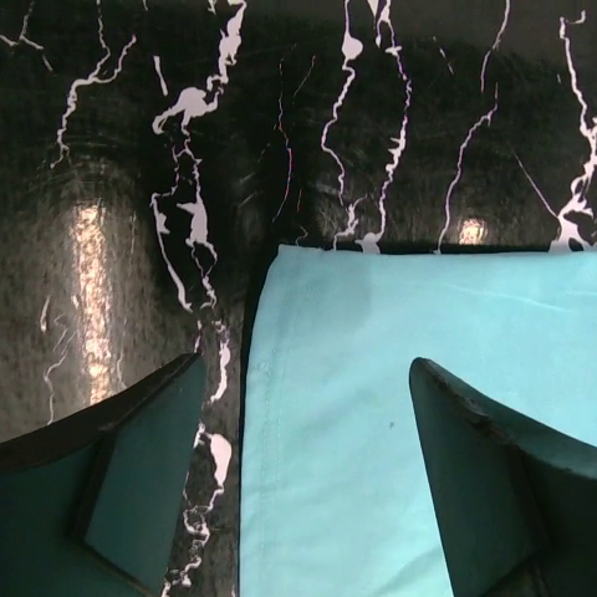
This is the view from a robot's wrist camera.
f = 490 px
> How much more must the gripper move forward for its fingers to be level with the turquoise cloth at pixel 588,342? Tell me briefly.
The approach-axis offset between the TCP and the turquoise cloth at pixel 588,342 is 2.0 in.
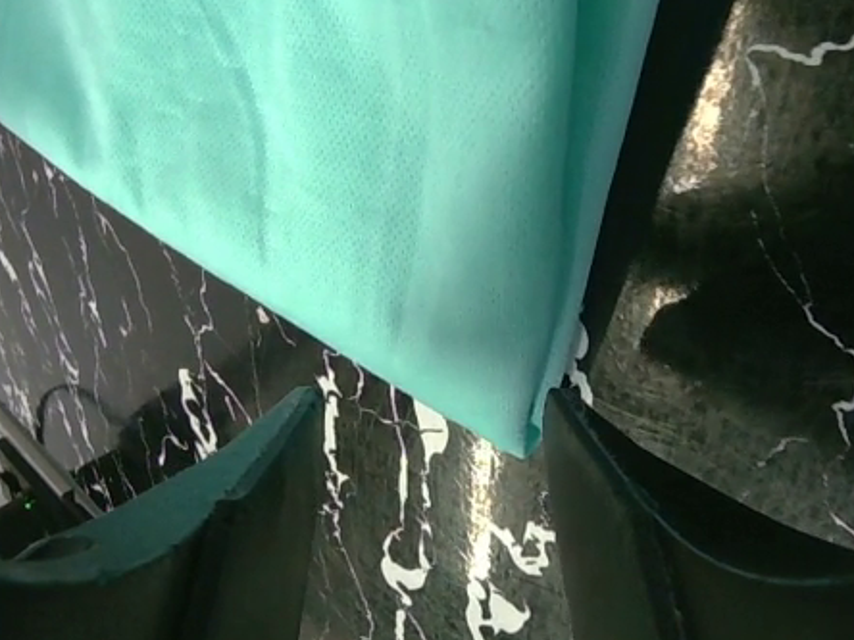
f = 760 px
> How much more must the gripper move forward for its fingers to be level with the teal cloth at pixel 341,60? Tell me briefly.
The approach-axis offset between the TCP and the teal cloth at pixel 341,60 is 2.1 in.
